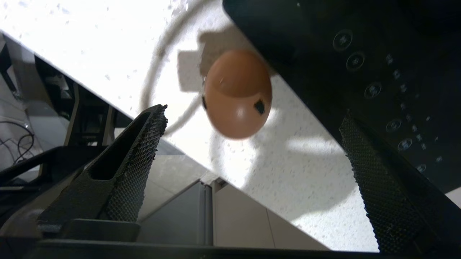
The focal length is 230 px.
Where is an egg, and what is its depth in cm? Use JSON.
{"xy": [238, 94], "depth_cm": 12.8}
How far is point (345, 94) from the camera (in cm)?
16.9
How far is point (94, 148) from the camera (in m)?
0.694
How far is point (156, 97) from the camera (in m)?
0.167
